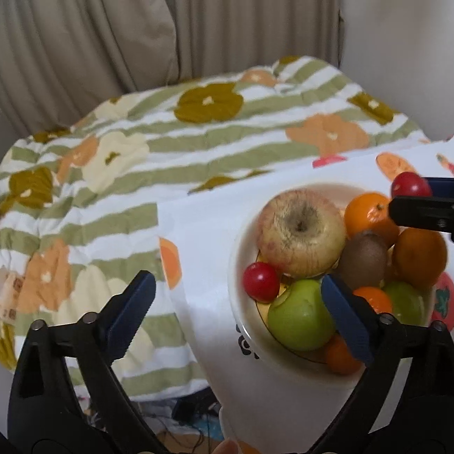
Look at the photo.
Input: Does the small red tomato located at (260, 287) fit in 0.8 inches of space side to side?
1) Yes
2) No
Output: 2
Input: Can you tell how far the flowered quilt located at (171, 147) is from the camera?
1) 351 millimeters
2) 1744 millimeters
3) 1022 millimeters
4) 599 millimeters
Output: 4
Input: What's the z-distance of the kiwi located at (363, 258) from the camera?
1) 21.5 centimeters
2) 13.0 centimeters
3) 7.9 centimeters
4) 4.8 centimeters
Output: 2
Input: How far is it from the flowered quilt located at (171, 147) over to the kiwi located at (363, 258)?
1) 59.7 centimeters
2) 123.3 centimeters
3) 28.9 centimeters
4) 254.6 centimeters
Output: 1
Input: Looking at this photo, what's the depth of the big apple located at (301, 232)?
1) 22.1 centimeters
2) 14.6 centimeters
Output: 2
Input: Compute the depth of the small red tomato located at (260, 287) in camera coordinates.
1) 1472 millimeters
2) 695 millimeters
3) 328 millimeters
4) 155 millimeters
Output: 4
